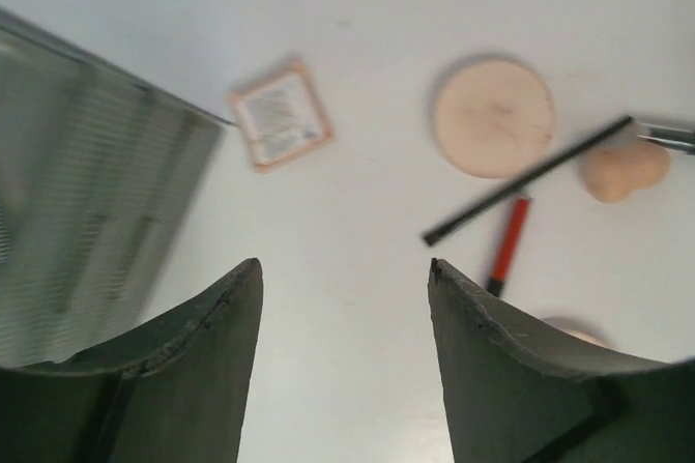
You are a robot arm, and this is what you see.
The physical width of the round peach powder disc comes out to 9 cm.
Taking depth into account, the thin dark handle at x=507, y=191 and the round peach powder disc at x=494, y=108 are 6 cm apart.
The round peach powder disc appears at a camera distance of 33 cm.
